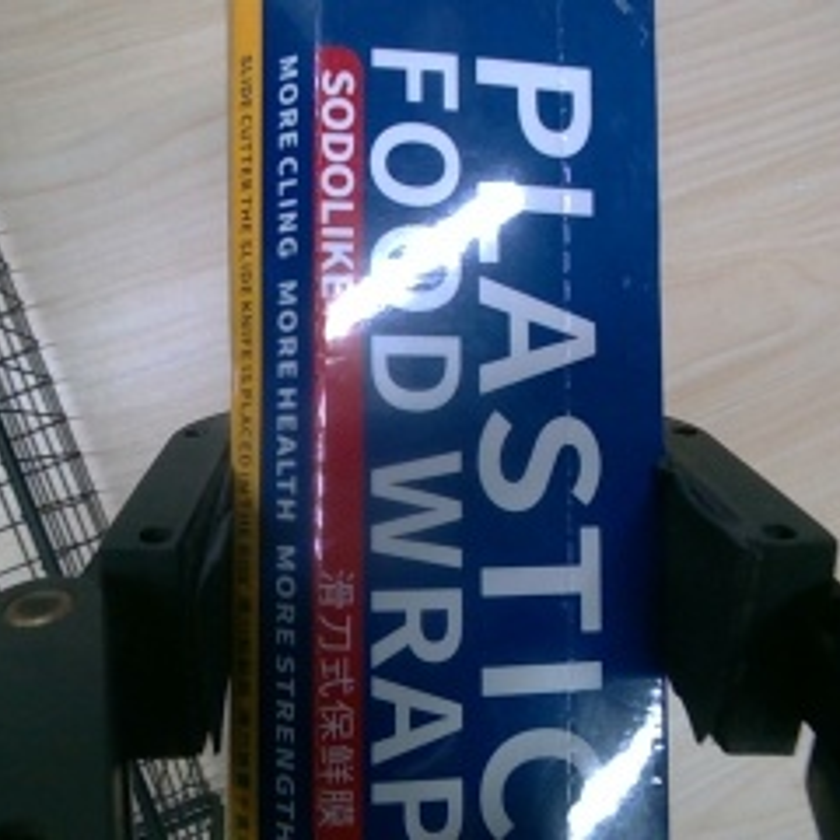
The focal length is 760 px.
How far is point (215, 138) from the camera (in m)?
0.26
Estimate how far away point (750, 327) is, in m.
0.28
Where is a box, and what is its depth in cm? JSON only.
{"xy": [449, 691], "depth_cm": 8.3}
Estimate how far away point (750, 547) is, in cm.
7.2
